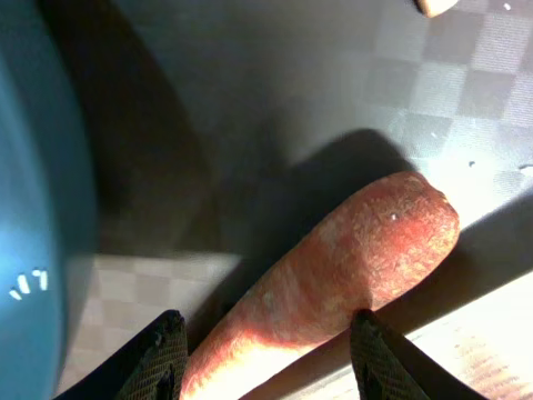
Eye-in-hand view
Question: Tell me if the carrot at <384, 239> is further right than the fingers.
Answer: Yes

